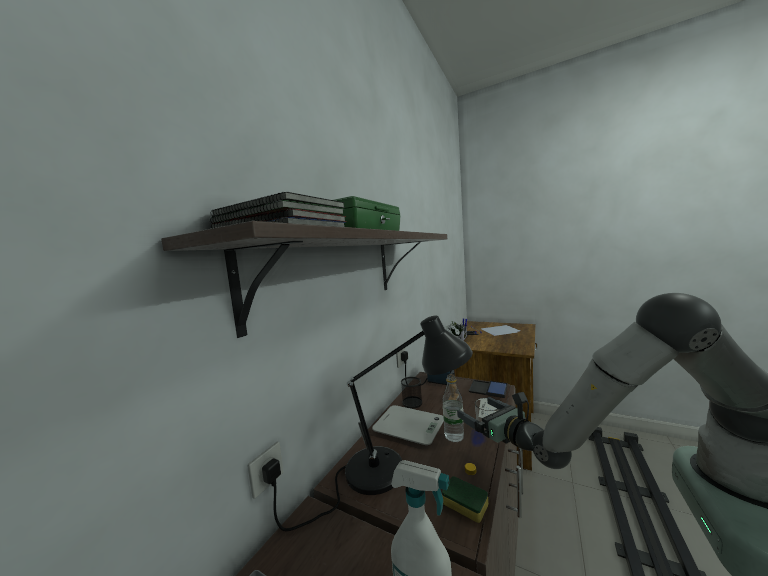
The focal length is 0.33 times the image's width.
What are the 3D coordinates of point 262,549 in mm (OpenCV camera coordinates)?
(-268, 576, 622)

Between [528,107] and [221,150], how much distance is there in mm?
2277

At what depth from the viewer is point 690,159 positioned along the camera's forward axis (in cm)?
170.9

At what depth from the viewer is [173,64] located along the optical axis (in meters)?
0.50

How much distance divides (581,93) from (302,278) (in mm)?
2315

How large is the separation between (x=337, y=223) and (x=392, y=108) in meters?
0.98

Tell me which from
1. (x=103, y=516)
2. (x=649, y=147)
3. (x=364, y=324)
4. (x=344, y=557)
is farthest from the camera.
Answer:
(x=649, y=147)

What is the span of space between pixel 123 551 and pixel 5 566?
131 mm

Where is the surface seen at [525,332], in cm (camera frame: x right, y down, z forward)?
(102.9, 32.4, 205.3)

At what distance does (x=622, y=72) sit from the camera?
179.5cm

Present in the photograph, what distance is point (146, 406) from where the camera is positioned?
46.2cm

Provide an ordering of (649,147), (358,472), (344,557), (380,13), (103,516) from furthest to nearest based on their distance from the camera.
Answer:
(649,147) > (380,13) > (358,472) > (344,557) > (103,516)

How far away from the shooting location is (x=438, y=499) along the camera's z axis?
44.9 centimetres

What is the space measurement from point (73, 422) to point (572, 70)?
2.82 m

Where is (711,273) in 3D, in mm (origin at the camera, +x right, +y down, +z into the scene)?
(2015, -89, 1737)

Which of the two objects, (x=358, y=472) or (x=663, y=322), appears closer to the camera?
(x=663, y=322)

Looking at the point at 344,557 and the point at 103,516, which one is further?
the point at 344,557

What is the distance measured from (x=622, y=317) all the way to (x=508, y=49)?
1.93m

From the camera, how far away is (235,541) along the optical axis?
59.3 centimetres

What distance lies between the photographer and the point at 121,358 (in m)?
0.43

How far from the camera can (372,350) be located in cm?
108.6

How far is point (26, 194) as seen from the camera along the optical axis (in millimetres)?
356

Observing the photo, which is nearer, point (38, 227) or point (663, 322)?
point (38, 227)
